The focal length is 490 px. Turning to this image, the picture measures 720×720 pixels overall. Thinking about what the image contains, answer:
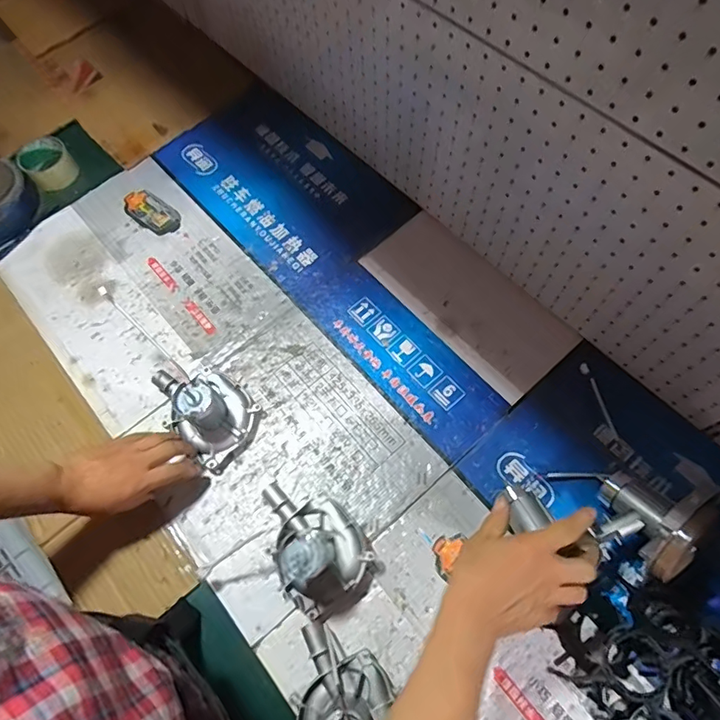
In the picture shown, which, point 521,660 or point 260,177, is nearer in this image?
point 521,660

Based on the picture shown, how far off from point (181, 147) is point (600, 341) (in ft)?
2.765

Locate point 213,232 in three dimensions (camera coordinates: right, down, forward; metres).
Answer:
(-0.254, -0.221, 0.856)

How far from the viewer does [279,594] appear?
0.598 meters

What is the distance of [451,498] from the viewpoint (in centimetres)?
63.8

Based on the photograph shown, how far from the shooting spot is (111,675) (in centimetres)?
25.9

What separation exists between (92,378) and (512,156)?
2.162 feet

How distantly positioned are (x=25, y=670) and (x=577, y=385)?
65.6 centimetres

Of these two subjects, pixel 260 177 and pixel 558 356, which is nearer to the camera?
pixel 558 356

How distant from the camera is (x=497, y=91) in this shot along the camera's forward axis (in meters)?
0.558

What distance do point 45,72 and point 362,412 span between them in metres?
1.335

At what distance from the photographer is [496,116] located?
0.583 metres

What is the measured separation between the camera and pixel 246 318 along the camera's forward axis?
0.765m

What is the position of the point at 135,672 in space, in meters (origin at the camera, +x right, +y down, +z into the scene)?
(-0.127, 0.176, 0.278)

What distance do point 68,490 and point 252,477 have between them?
21.2 cm

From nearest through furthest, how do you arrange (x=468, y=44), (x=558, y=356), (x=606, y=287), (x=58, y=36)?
(x=468, y=44) < (x=606, y=287) < (x=558, y=356) < (x=58, y=36)

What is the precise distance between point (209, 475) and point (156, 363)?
201 millimetres

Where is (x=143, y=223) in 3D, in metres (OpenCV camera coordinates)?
(-0.390, -0.245, 0.890)

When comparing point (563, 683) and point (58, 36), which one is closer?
point (563, 683)

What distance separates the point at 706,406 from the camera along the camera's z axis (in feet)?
1.993

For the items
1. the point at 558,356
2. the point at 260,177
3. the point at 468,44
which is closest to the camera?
the point at 468,44

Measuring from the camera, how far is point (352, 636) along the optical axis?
580 millimetres

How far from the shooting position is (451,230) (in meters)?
0.789
